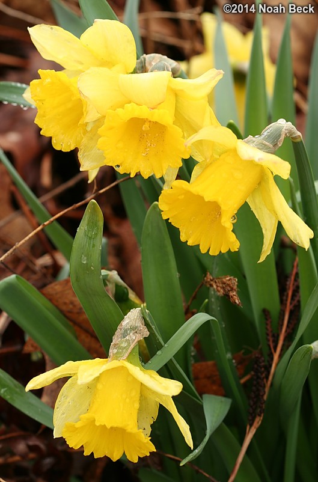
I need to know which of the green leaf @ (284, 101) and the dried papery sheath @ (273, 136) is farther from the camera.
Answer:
The green leaf is further away.
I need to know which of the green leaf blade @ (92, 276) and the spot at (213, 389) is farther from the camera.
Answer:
The spot at (213, 389) is further away.
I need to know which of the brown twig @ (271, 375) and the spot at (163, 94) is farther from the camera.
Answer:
The brown twig @ (271, 375) is further away.
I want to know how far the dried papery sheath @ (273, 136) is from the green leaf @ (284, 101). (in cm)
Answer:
I get 17.1 cm.
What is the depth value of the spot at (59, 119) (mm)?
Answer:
Roughly 399 mm from the viewpoint.
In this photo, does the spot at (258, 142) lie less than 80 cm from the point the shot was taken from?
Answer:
Yes.
